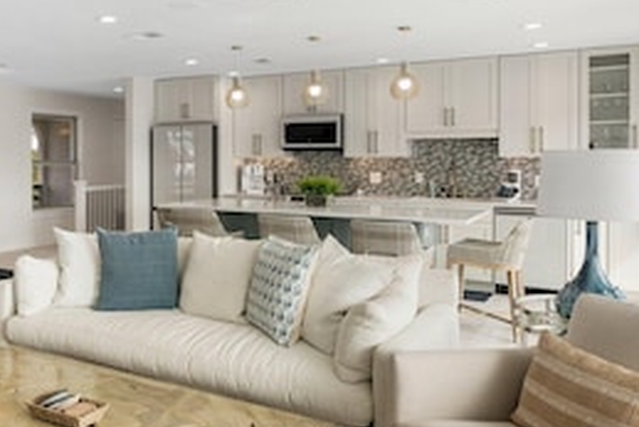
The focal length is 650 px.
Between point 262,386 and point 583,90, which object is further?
point 583,90

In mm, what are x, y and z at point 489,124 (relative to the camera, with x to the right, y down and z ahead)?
(1604, -932, 7175)

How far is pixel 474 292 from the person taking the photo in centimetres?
696

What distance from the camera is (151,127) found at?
8090mm

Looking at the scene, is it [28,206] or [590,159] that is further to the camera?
[28,206]

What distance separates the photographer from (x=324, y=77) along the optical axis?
25.2 ft

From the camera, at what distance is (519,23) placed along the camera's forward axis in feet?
17.5

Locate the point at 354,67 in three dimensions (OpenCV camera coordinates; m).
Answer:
(0.31, -1.65, 7.49)

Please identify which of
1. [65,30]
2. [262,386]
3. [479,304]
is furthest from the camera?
[479,304]

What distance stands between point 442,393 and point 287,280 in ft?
2.99

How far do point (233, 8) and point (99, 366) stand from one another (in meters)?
2.56

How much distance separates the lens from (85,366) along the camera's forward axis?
2755 millimetres

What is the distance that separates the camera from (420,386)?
2.37 metres

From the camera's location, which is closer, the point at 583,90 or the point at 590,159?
the point at 590,159

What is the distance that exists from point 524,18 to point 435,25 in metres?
0.59

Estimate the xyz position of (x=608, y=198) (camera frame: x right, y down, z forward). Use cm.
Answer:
(112, -8, 308)

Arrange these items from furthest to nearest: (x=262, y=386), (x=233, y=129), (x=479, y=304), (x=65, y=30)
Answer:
(x=233, y=129) → (x=479, y=304) → (x=65, y=30) → (x=262, y=386)

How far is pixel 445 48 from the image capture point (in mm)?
6396

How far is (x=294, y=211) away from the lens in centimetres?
570

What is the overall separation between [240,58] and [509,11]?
2674mm

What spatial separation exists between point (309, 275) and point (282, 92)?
506 cm

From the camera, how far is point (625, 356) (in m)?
2.36

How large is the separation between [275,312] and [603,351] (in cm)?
125
